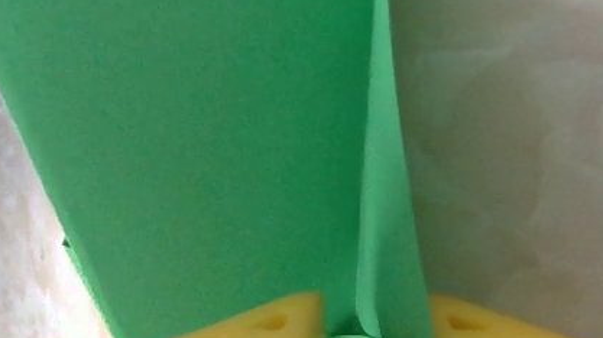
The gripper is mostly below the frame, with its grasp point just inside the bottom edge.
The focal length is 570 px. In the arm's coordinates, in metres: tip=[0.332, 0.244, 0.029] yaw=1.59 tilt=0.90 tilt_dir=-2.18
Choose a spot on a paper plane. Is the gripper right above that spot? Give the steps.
Paper plane: at (193, 72)
Going straight down, the gripper lands at: (380, 318)
Error right in the picture ≈ -0.021 m
Error up in the picture ≈ 0.041 m
Picture right, in the arm's axes = (cos(yaw), sin(yaw)) = (cos(1.59), sin(1.59)) = (-0.019, 1.000)
Picture up, in the arm's axes = (-sin(yaw), cos(yaw)) = (-1.000, -0.019)
Move = error right × picture right + error up × picture up = -0.021 × (-0.019, 1.000) + 0.041 × (-1.000, -0.019) = (-0.041, -0.022) m
Target = tip + move = (0.332, 0.244) + (-0.041, -0.022) = (0.291, 0.222) m
Length of the move = √((-0.041)² + (-0.022)²) = 0.047 m
Lined up (within 0.02 m)? 0.047 ≥ 0.02, so no
